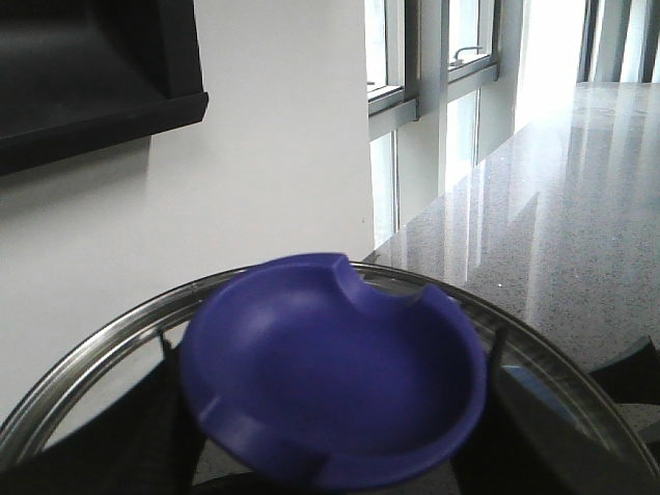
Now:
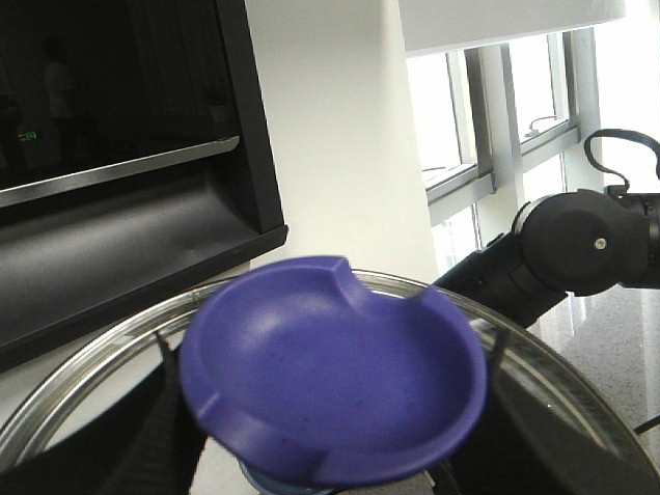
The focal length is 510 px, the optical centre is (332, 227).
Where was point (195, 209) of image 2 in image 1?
[68, 45]
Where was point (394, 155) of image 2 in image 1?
[339, 38]
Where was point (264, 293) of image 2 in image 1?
moved
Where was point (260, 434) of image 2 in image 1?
moved
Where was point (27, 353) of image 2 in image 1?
out of view
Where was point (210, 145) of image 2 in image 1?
out of view
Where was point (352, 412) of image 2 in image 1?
moved
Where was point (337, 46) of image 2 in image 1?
out of view
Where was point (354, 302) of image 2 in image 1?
moved
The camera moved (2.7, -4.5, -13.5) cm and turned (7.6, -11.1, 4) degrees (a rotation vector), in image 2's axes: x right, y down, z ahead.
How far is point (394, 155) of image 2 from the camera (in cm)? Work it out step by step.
Same point in image 1: (339, 38)
Lens distortion: small
Corrected for the turn = (339, 38) rotated by (-7.6, 11.1, -4) degrees = (426, 106)
Shift in y = 106 - 155 = -49 px
Pixels from centre = 106 - 227 = -121 px
Depth = (focal length * move down - pixels from centre * move ahead) / shift = (510 * (-4.5) - (-121) * (-13.5)) / (-49) = (-2295 - 1633.5) / (-49) = -3928.5 / (-49) = 80.2 cm
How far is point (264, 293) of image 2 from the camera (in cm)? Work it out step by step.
Same point in image 1: it moved, so can't triangulate
Estimated depth ~ 11.8 cm
